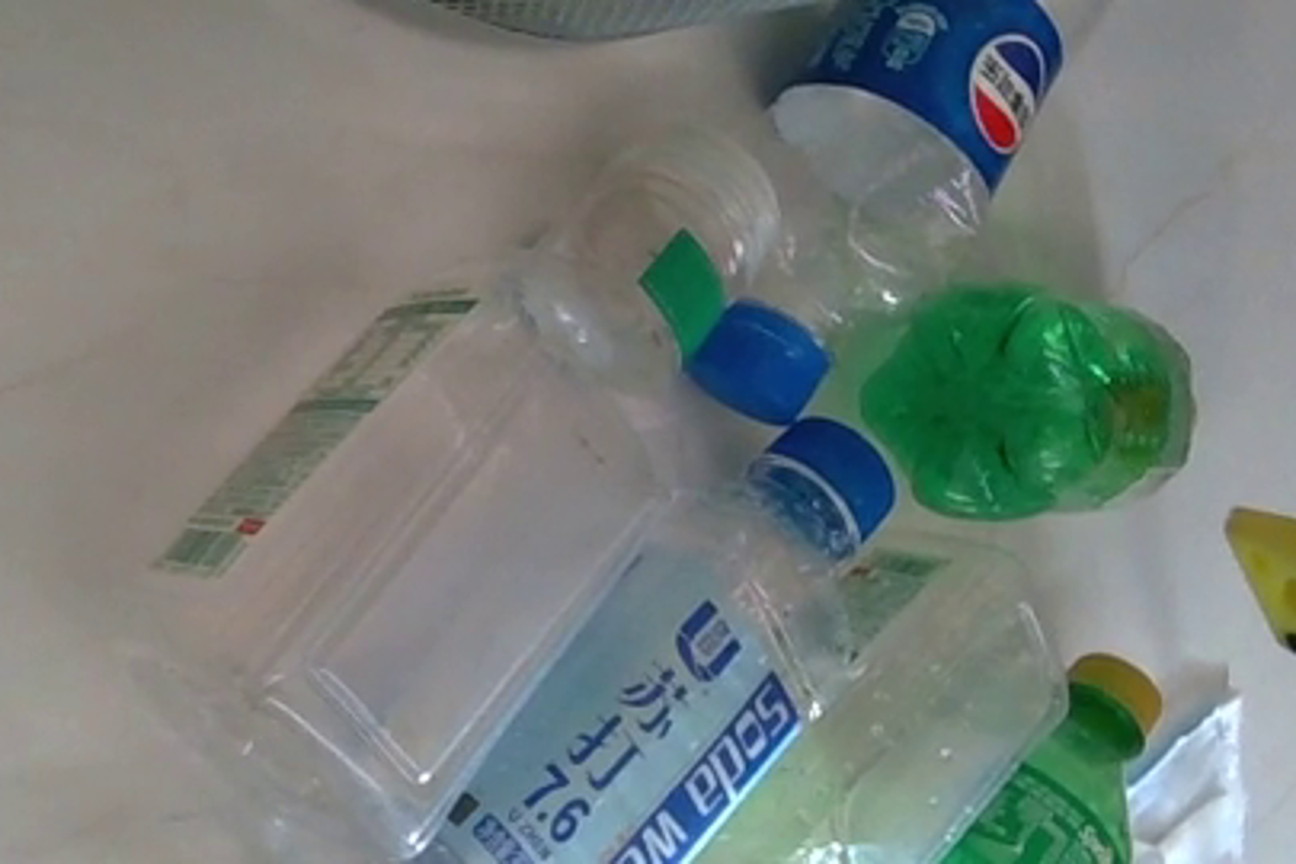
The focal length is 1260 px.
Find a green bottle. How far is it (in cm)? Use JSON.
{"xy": [1019, 401], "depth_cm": 30.4}
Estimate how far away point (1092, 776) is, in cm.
35.4
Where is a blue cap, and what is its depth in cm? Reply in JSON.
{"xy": [763, 360], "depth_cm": 28.9}
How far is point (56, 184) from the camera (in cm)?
21.9
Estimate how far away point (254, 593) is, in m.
0.20
